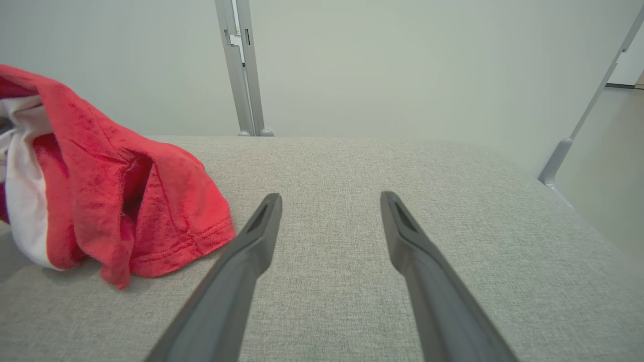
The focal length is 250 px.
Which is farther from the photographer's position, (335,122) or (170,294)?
(335,122)

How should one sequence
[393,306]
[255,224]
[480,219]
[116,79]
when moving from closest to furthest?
[255,224] → [393,306] → [480,219] → [116,79]

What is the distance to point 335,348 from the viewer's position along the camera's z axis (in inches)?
6.29

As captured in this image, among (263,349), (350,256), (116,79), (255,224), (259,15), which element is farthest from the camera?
(116,79)

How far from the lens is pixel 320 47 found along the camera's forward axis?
62.1cm

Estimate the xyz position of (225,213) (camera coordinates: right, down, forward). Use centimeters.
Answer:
(-8.4, 2.9, 21.7)

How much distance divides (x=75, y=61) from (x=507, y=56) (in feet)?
3.718

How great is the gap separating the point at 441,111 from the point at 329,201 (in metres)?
0.592

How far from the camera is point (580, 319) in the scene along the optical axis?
0.577ft

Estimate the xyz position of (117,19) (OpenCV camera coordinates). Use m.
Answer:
(-0.497, -0.392, 0.577)

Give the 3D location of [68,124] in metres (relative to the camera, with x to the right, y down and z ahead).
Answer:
(-0.171, -0.038, 0.160)

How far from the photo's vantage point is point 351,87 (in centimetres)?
67.6

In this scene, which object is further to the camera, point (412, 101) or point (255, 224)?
point (412, 101)

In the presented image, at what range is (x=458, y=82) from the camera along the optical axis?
0.660 metres

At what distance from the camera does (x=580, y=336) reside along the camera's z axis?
0.544 feet

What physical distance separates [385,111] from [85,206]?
68.1cm

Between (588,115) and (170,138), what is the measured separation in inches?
42.97

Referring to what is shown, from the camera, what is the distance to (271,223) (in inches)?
3.70

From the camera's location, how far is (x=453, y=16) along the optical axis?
576 millimetres

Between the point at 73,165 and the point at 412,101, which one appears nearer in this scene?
the point at 73,165

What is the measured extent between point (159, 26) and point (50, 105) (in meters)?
0.583

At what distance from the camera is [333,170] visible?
326mm

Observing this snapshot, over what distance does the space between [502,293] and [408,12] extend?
2.036 ft
